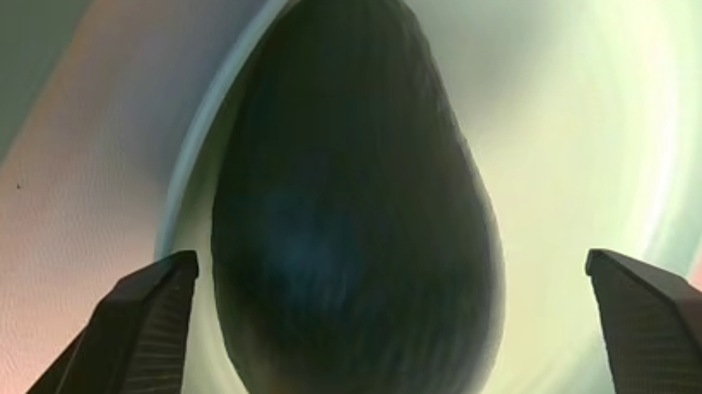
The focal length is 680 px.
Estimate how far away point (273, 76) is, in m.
0.13
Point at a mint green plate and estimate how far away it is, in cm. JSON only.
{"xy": [603, 113], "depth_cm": 21.1}
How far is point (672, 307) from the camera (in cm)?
10.0
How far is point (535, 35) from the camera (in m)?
0.18
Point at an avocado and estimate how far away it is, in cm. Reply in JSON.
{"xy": [355, 235], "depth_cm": 12.4}
